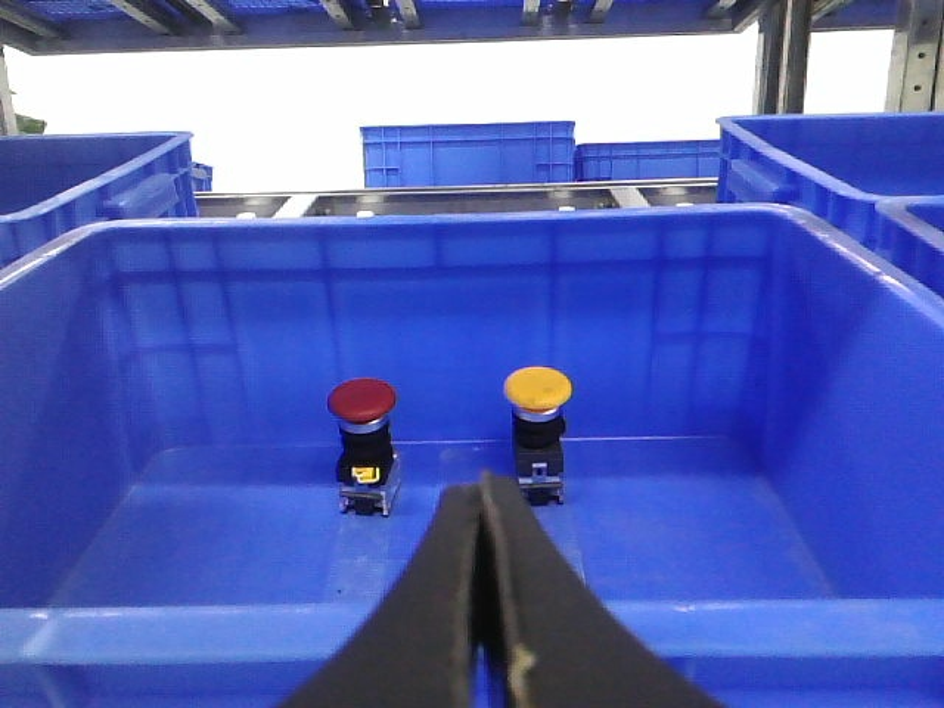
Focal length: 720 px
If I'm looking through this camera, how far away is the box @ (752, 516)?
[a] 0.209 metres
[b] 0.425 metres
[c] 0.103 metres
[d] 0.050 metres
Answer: b
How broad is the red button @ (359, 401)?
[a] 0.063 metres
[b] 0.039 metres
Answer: b
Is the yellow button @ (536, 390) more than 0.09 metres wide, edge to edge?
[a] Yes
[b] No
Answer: b
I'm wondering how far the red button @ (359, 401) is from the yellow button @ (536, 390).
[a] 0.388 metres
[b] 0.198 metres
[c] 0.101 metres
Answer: c
